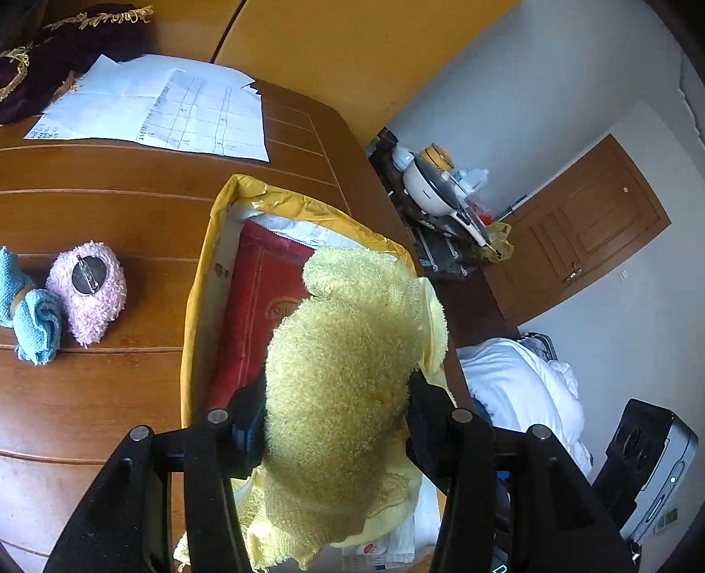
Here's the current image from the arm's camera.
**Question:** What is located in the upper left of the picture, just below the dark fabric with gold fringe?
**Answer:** Sheets of white paper are located there.

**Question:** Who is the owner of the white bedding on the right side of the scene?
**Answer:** The photo cannot show its owner.

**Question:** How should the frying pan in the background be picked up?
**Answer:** Grasp it by its handle.

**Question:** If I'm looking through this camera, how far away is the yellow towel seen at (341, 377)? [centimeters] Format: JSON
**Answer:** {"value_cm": 8.0}

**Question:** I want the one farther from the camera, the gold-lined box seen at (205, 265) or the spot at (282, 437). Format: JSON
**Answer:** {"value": "gold-lined box seen at (205, 265)"}

